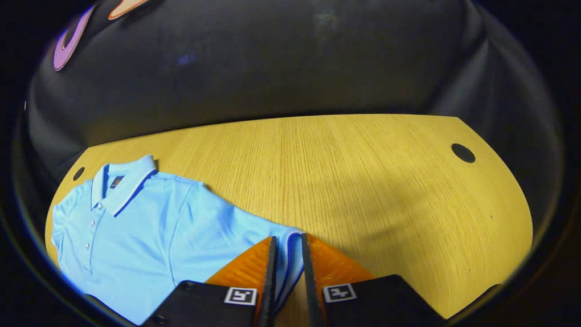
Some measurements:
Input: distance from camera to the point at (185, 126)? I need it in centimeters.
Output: approx. 30.8 cm
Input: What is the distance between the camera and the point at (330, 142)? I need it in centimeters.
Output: approx. 24.9 cm
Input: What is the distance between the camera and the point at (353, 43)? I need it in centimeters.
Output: approx. 22.6 cm
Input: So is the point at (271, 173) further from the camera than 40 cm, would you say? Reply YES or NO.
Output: NO
